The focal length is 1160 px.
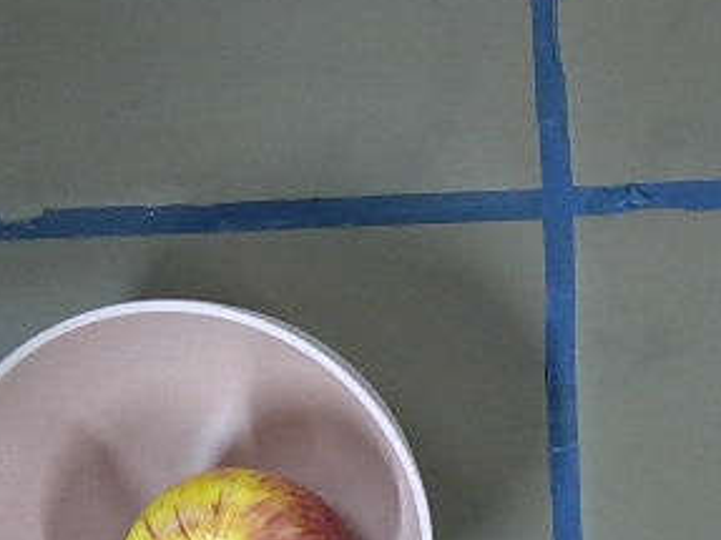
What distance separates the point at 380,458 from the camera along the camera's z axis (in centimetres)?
39.6

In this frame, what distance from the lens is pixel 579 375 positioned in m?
0.388

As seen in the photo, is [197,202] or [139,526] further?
[197,202]

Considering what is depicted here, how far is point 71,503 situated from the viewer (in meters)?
0.403

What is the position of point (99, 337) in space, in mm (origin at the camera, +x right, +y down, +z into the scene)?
(-78, 21, 364)

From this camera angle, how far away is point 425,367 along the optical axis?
39.8 cm

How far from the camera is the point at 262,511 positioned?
0.354m

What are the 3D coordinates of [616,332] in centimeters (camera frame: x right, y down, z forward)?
(8.6, 2.1, 38.4)

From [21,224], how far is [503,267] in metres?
0.165

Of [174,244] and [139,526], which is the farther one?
[174,244]

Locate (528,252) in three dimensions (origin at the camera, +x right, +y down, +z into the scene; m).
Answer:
(0.056, -0.006, 0.385)

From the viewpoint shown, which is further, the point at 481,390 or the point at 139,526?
the point at 481,390

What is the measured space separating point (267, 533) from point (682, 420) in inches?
5.63

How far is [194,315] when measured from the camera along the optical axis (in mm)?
354

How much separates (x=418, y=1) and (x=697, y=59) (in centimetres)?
9.2

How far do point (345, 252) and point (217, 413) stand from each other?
0.238ft

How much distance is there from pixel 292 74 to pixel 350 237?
0.057 meters

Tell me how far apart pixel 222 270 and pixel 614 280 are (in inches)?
5.23

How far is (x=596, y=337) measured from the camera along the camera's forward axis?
1.264ft

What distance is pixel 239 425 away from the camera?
0.410 metres

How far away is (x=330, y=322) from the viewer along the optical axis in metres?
0.402
